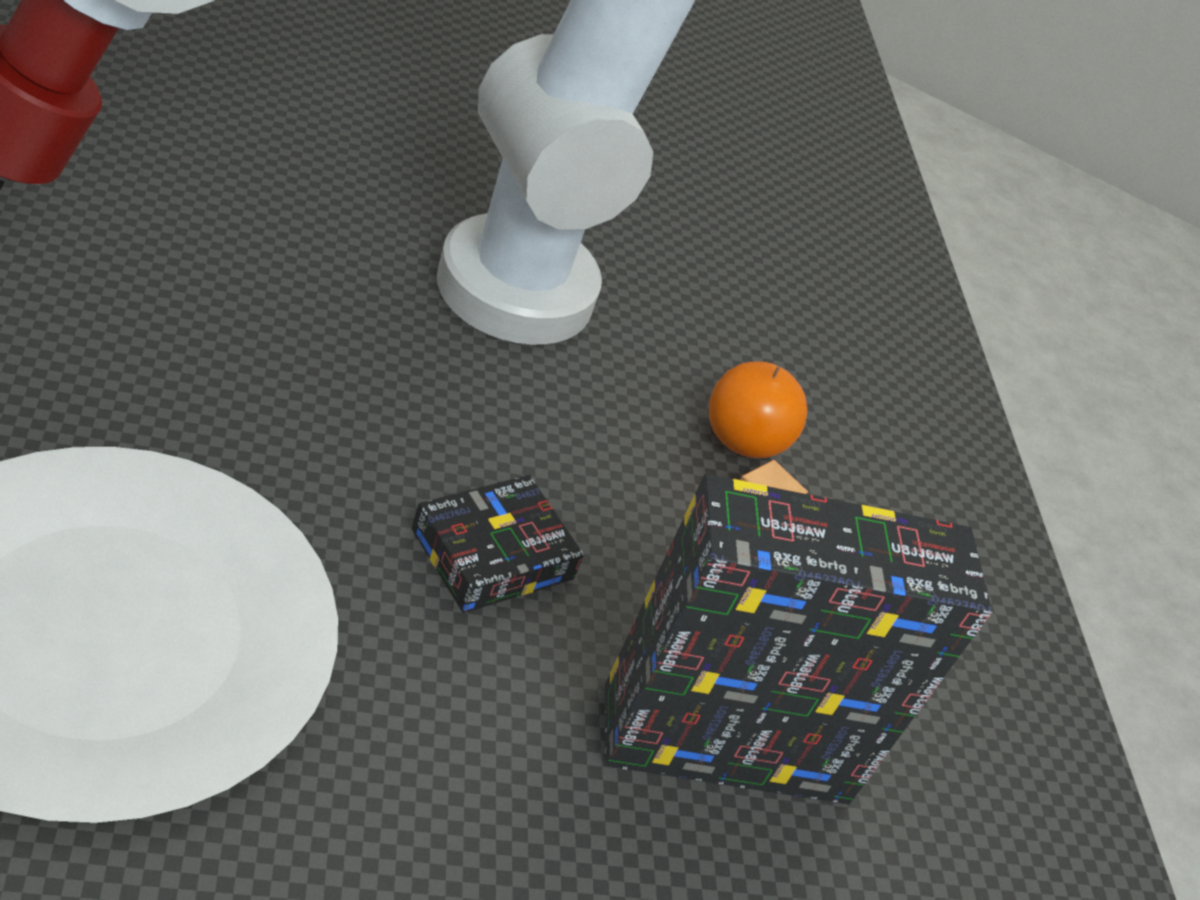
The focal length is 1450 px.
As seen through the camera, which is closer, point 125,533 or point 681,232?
point 125,533

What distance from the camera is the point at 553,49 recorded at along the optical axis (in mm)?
1004

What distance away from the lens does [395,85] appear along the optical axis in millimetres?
1326

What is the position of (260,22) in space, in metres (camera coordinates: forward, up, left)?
(1.337, 0.393, 0.312)

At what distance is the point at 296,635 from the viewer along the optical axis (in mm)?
861

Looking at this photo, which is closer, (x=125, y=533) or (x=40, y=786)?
(x=40, y=786)

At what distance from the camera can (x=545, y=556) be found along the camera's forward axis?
938mm

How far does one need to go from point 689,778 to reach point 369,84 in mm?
734

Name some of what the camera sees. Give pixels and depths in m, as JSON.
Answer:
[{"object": "box", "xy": [790, 640], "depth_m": 0.785}]

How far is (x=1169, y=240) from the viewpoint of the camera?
130.21 inches

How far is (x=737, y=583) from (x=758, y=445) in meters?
0.325

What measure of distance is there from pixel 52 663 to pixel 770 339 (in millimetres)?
637

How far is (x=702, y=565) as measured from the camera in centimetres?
75.0

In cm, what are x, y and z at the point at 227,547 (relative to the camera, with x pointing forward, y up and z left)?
(89.7, -6.0, 23.0)

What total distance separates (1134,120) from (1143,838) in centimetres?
271.1

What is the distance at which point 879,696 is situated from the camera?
821 millimetres

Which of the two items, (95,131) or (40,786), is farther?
(95,131)

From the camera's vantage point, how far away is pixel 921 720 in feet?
3.169
